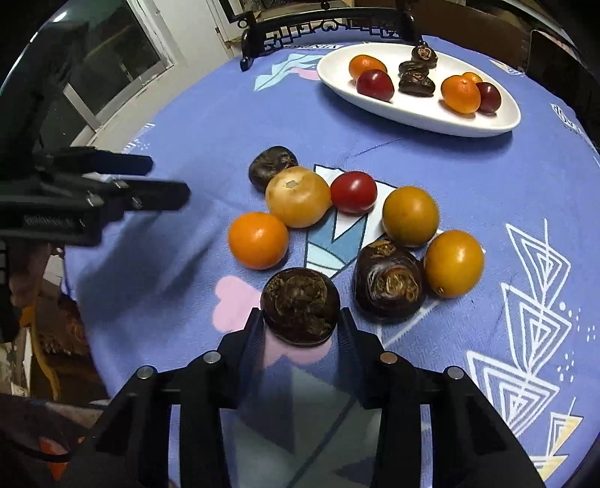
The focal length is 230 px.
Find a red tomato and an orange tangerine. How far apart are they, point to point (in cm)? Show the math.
Red tomato: pixel (353, 192), depth ≈ 13.8 cm
Orange tangerine: pixel (259, 240), depth ≈ 13.1 cm
Offset in the image plane ≈ 6.5 cm
Depth offset = 13.8 - 13.1 = 0.7 cm
Total distance = √(offset in the image plane² + depth offset²) = √(6.5² + 0.7²) = 6.5 cm
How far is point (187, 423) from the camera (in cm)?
4.6
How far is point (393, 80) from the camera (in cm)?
21.6
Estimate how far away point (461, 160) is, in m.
0.15
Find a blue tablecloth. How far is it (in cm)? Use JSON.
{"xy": [188, 124], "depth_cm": 28.2}
